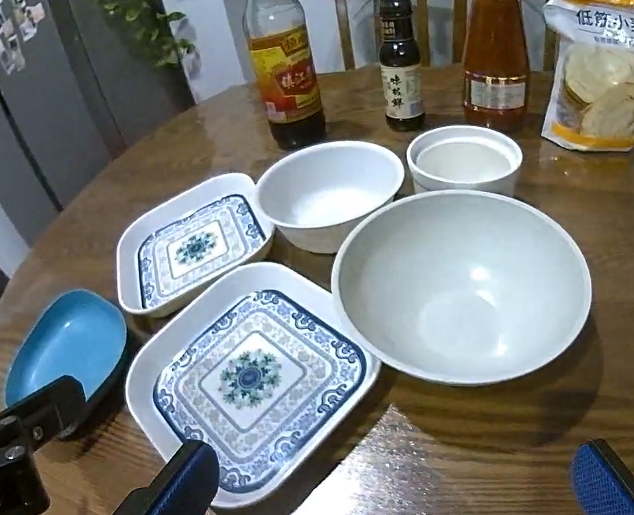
Q1. What's the camera depth reading for pixel column 591, row 105? [m] Return JSON.
A1. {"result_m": 0.333}

Q2. Distance of pixel column 563, row 361 from the lens? [m] Return JSON.
A2. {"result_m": 0.220}

Q3. What's the camera depth reading for pixel column 202, row 94? [m] Return JSON.
A3. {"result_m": 1.492}

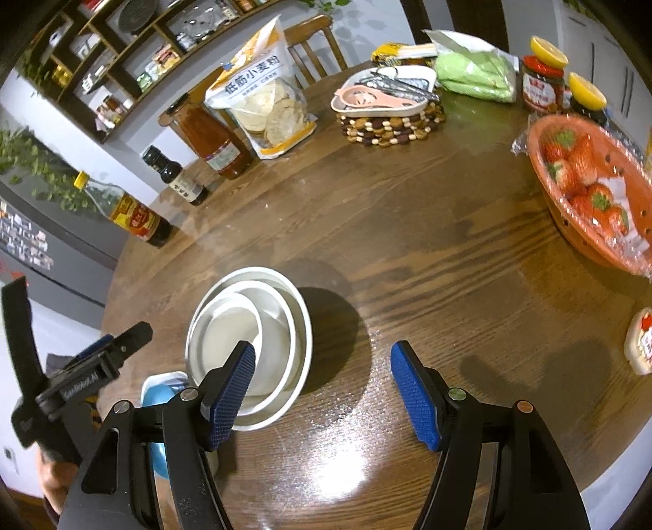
Q4. What's the camera depth reading for pixel column 183, row 143? [m] Return JSON.
A4. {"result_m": 1.151}

Q5. Distance of pixel column 327, row 68 from the lens? [m] Return JSON.
A5. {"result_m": 0.957}

Q6. What's the camera depth reading for pixel column 388, row 441? [m] Return JSON.
A6. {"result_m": 0.168}

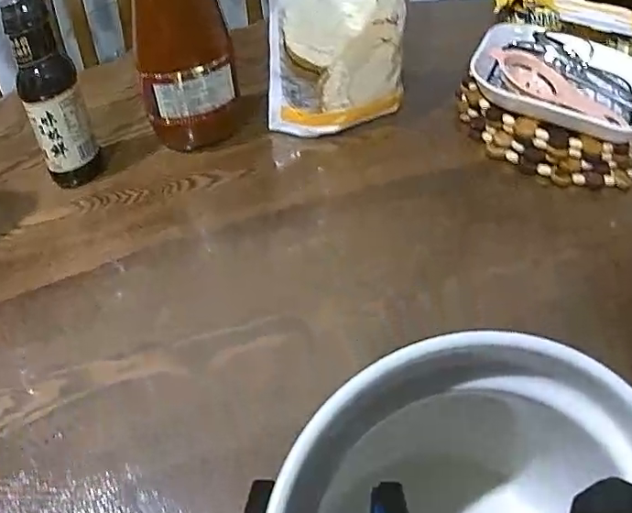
Q7. What's the camera depth reading for pixel column 64, row 510? [m] Return JSON.
A7. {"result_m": 0.229}

Q8. Distance of pixel column 517, row 508 from the lens? [m] Return JSON.
A8. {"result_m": 0.120}

Q9. What's the camera depth reading for pixel column 99, row 408? [m] Return JSON.
A9. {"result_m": 0.269}

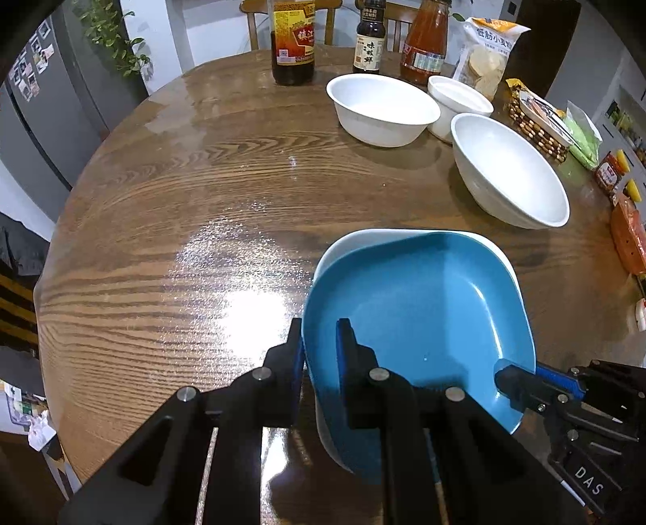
Q10. What's the camera depth reading for pixel column 129, row 263? [m] Return JSON.
A10. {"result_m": 0.166}

Q11. Distance of pixel column 180, row 87 from the lens? [m] Return JSON.
A11. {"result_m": 0.324}

Q12. What's the camera depth reading for pixel column 218, row 118? [m] Return JSON.
A12. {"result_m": 0.255}

